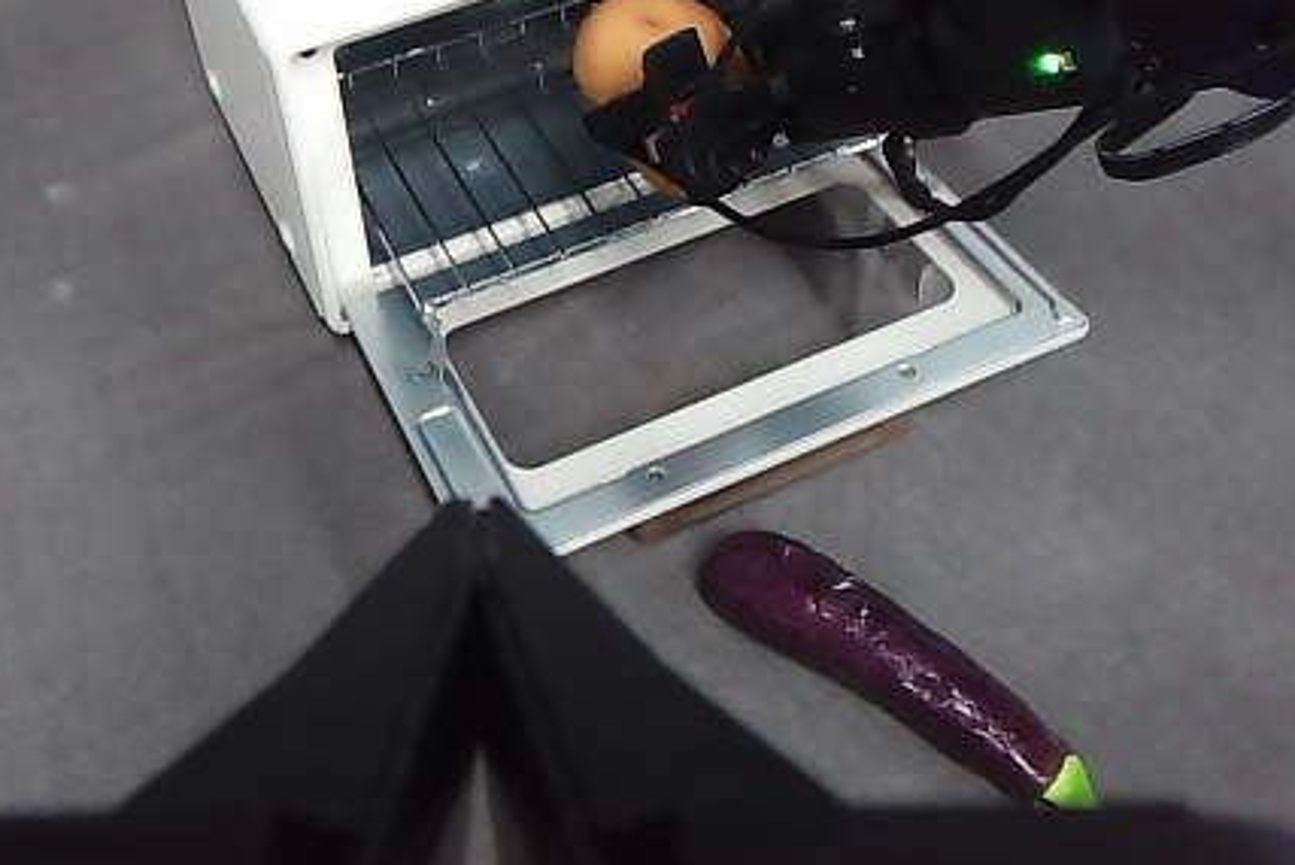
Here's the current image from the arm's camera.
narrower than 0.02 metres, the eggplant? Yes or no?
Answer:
No
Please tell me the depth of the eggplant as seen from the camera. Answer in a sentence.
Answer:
That's 0.518 metres.
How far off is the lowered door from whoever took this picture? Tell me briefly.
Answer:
0.580 metres.
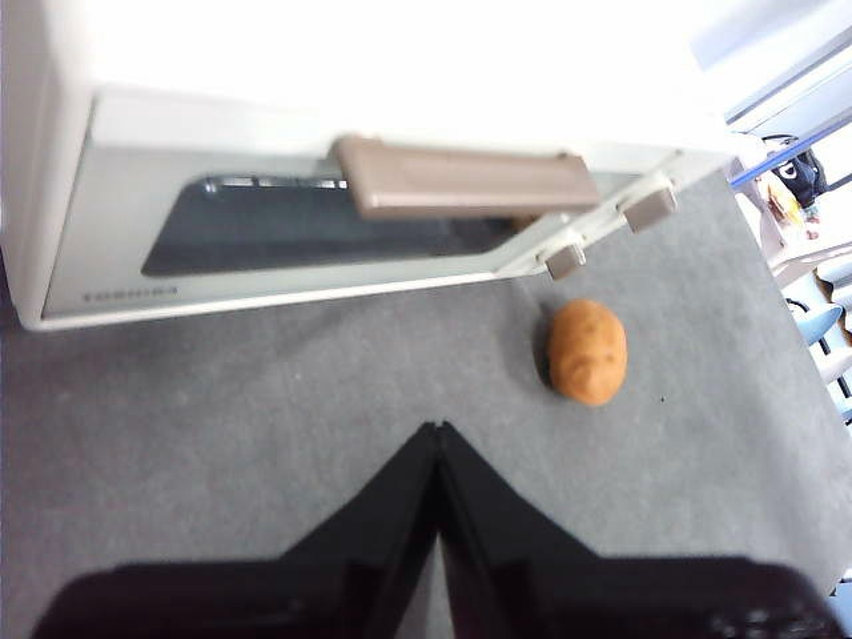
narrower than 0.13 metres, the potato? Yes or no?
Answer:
Yes
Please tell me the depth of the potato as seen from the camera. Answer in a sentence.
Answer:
That's 0.465 metres.
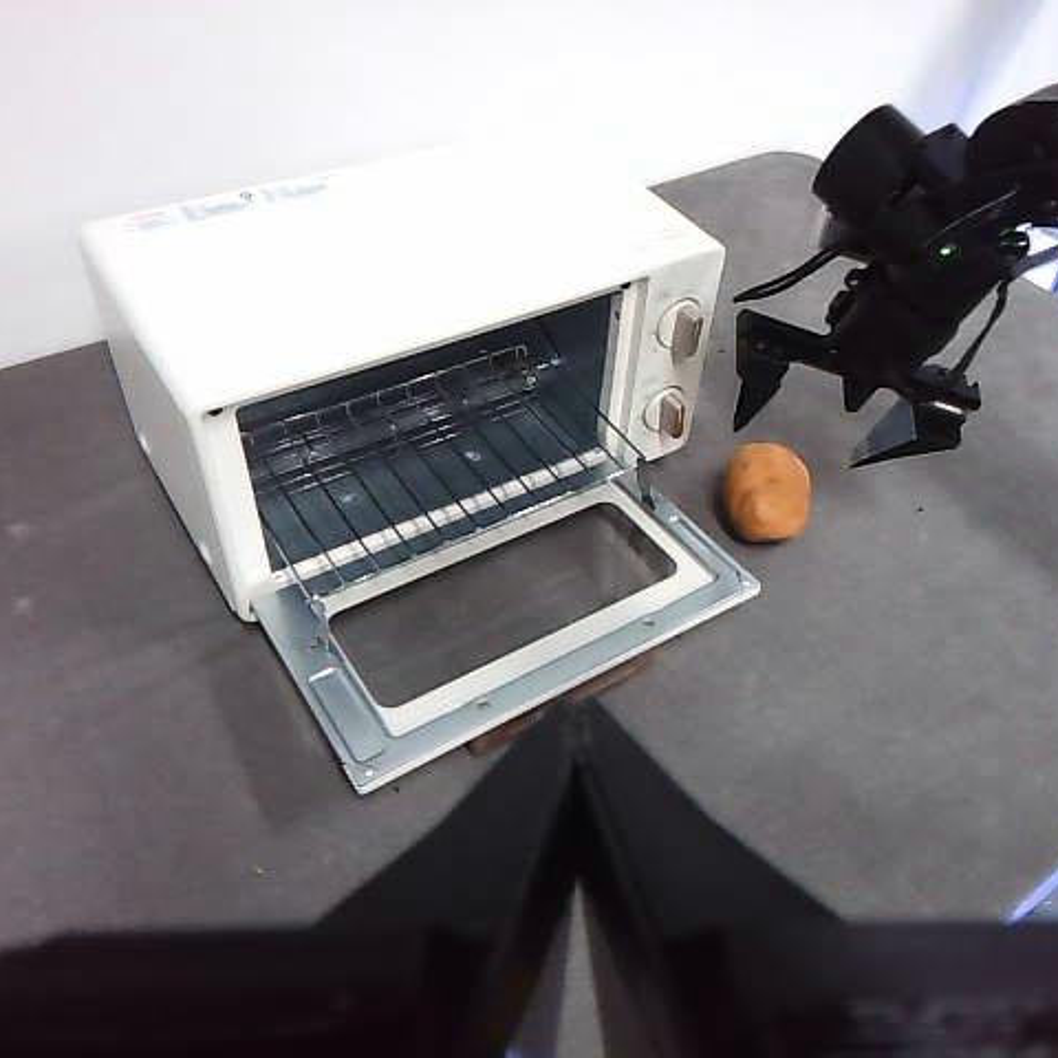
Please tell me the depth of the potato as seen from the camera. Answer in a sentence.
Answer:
That's 0.720 metres.
